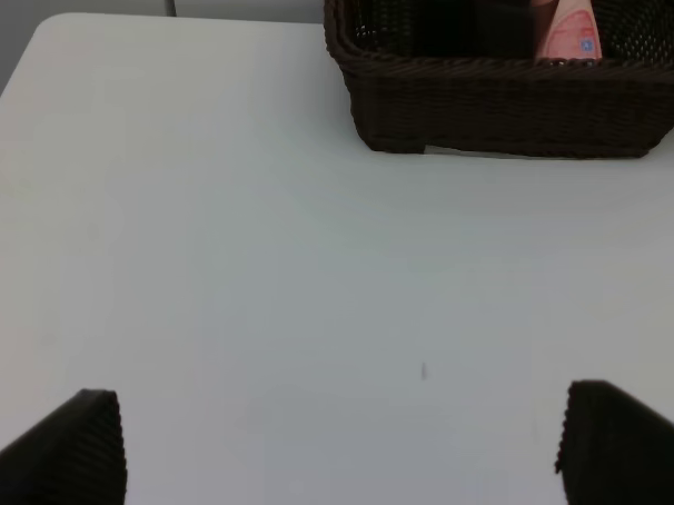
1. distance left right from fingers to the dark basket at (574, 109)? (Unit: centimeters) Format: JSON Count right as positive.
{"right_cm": 17.8}
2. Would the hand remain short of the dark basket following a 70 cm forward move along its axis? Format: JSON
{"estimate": false}
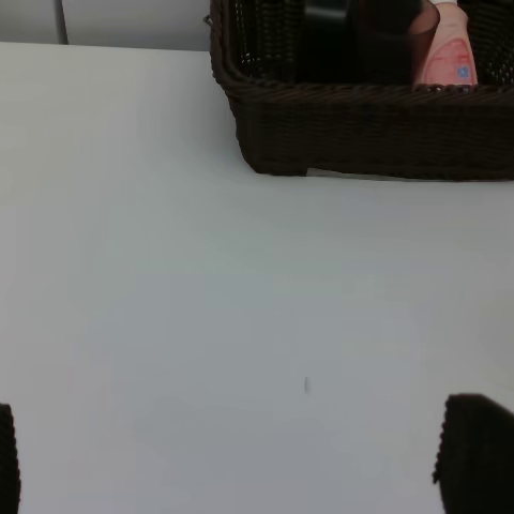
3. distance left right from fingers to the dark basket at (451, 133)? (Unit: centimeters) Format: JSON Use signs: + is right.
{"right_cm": 17.8}
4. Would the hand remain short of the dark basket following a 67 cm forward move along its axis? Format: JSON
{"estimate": false}
